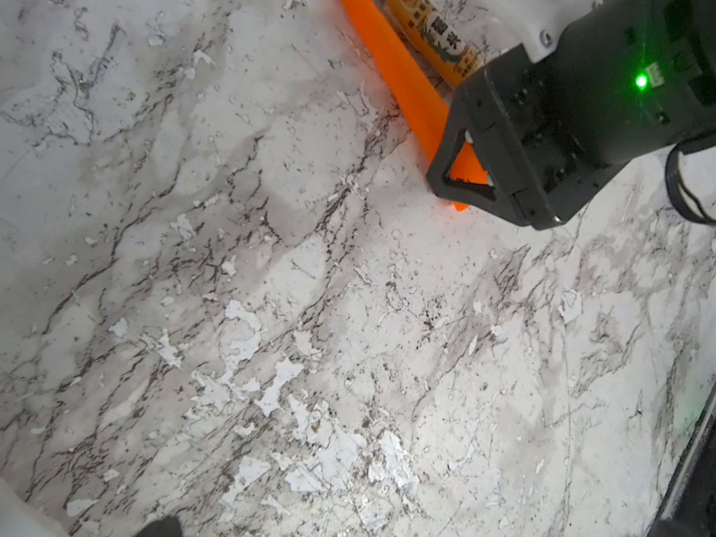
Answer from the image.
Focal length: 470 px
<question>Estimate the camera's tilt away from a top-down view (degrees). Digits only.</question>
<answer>25</answer>
